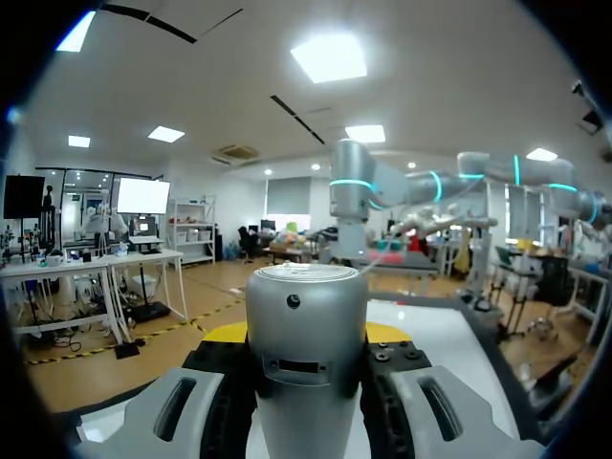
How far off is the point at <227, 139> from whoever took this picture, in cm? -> 327.9 centimeters
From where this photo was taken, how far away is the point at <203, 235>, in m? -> 4.491 meters
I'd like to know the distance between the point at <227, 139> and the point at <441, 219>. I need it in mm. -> 3655 millimeters
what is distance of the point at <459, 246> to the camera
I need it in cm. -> 391.4 centimeters
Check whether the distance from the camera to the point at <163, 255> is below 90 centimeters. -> nope
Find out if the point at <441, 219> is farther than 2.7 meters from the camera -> nope
